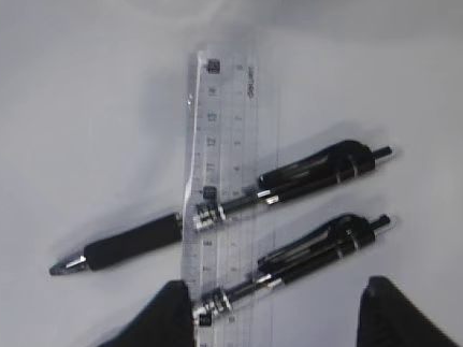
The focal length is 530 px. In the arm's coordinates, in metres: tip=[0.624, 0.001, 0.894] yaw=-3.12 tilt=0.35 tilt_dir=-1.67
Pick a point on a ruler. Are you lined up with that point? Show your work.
Ruler: pixel (231, 136)
Spot straight below the gripper: (258, 223)
Error right in the image ≈ -0.011 m
Error up in the image ≈ 0.037 m
Image right, in the arm's axes = (cos(yaw), sin(yaw)) = (cos(-3.12), sin(-3.12)) = (-1.000, -0.022)
Image up, in the arm's axes = (-sin(yaw), cos(yaw)) = (0.022, -1.000)
Move = error right * image right + error up * image up = -0.011 * (-1.000, -0.022) + 0.037 * (0.022, -1.000) = (0.012, -0.037) m
New position = tip + move = (0.624, 0.001) + (0.012, -0.037) = (0.636, -0.036) m
Distance to move = sqrt(0.012^2 + (-0.037)^2) = 0.039 m
Lined up (within 0.02 m)? 0.039 >= 0.02, so no
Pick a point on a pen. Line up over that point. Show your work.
Pen: pixel (346, 160)
Spot straight below the gripper: (258, 223)
Error right in the image ≈ 0.037 m
Error up in the image ≈ 0.027 m
Image right, in the arm's axes = (cos(yaw), sin(yaw)) = (cos(-3.12), sin(-3.12)) = (-1.000, -0.022)
Image up, in the arm's axes = (-sin(yaw), cos(yaw)) = (0.022, -1.000)
Move = error right * image right + error up * image up = 0.037 * (-1.000, -0.022) + 0.027 * (0.022, -1.000) = (-0.036, -0.028) m
New position = tip + move = (0.624, 0.001) + (-0.036, -0.028) = (0.588, -0.027) m
Distance to move = sqrt((-0.036)^2 + (-0.028)^2) = 0.046 m
Lined up already (within 0.02 m)? 0.046 >= 0.02, so no
